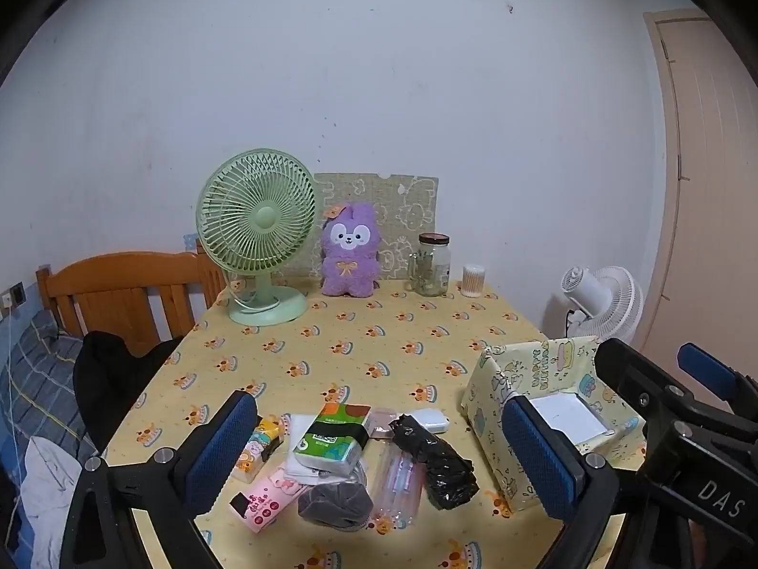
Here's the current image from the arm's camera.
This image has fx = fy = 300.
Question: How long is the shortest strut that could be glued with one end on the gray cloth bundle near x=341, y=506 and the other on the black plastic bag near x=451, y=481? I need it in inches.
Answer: 2.5

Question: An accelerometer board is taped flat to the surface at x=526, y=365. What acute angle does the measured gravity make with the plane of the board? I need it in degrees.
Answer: 6

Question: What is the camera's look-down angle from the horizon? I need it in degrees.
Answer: 20

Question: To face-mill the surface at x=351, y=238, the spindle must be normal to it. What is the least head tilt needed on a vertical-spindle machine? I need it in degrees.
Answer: 53

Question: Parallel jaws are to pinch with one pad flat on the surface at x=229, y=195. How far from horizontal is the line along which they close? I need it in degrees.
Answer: 0

